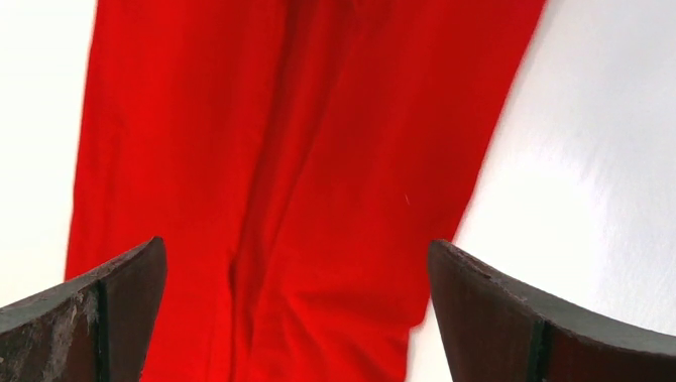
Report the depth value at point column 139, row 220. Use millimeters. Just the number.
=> 272
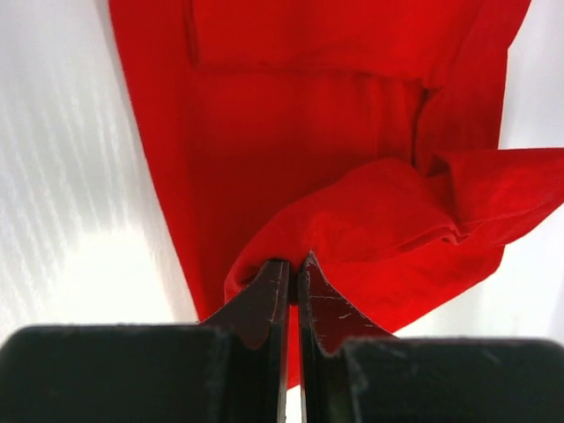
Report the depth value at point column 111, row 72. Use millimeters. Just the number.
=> 155
